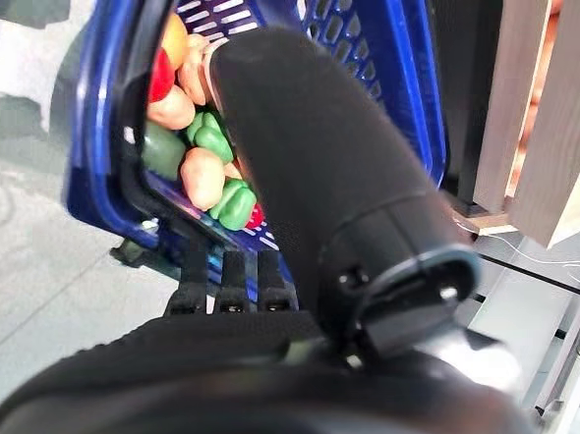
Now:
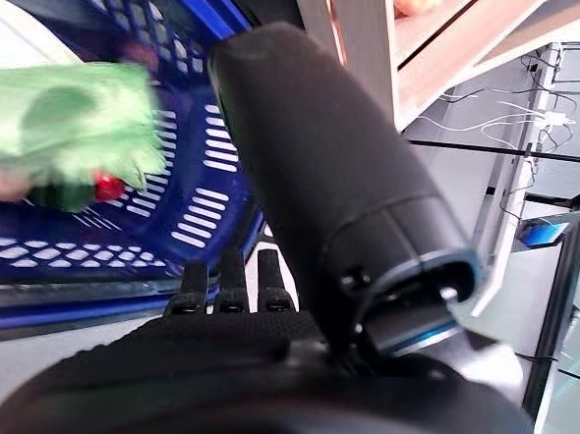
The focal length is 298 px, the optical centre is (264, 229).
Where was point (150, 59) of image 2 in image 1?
hidden
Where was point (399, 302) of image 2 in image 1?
on the gripper
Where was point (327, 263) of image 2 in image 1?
on the gripper
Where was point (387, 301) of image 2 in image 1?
on the gripper
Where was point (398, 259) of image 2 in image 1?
on the gripper
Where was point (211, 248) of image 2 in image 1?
hidden
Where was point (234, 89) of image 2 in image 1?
on the gripper
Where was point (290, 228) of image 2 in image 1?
on the gripper
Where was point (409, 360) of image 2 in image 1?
on the gripper
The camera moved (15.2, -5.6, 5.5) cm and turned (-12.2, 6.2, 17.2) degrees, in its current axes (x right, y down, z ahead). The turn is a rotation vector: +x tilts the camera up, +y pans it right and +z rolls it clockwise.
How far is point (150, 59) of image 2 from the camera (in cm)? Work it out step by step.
In image 1: hidden, so can't triangulate
Depth by eye ≈ 36.4 cm
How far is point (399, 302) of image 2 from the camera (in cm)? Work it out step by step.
In image 1: it moves with the camera, so can't triangulate
Depth by eye ≈ 5.5 cm
